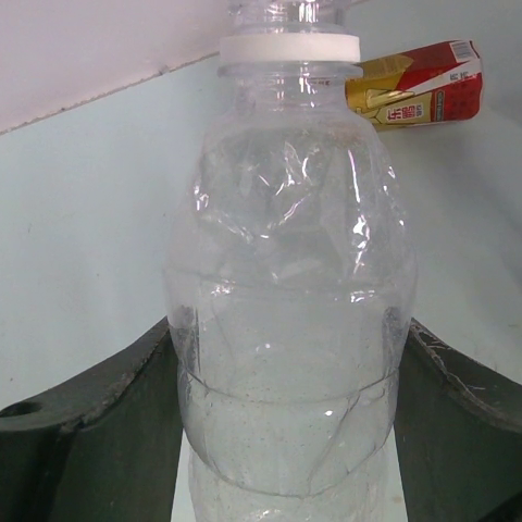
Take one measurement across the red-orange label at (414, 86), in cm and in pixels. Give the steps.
True size ≈ 6.9 cm
Edges: (411, 50), (418, 124)
Size in the image = √((418 - 411)² + (124 - 50)²) = 74 px
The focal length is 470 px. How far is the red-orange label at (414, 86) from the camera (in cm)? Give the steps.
Distance = focal length × true size / size in the image = 470 × 6.9 / 74 = 43.8 cm
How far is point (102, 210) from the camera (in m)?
0.489
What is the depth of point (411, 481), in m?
0.113
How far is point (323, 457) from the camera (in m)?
0.102
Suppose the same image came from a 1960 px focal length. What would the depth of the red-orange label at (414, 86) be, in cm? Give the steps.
Distance = focal length × true size / size in the image = 1960 × 6.9 / 74 = 182.8 cm
